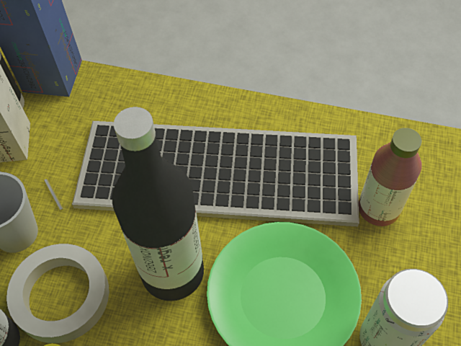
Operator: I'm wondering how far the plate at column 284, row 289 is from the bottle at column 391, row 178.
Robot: approx 17.8 cm
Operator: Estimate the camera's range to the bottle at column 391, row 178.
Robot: Around 65.8 cm.
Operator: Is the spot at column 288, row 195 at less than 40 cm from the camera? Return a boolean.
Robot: false
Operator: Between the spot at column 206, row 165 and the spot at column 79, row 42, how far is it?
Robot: I get 123.7 cm.
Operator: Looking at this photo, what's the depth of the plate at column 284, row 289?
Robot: That's 70.5 cm.
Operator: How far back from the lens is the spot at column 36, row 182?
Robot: Its depth is about 79.1 cm.
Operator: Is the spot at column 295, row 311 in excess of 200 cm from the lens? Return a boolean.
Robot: false
